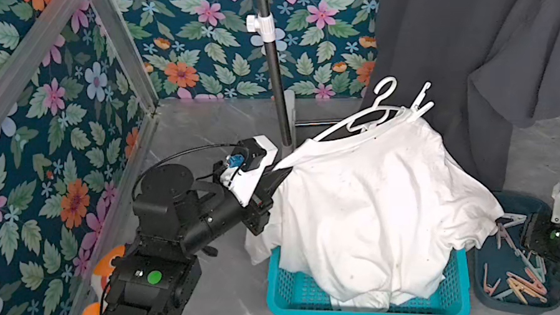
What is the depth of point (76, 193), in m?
0.95
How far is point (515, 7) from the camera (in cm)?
66.5
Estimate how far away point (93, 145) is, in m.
1.03
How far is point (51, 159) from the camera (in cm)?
88.1
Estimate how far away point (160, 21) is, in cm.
107.0
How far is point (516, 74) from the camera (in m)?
0.68
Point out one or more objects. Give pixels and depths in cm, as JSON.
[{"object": "dark grey t-shirt", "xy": [479, 18], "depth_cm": 71.0}]
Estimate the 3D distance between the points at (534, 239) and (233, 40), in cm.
80.0
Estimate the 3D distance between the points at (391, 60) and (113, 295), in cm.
64.5
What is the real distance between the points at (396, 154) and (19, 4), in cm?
70.5
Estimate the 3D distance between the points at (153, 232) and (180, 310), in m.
0.10
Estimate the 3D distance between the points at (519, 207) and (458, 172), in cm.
21.7
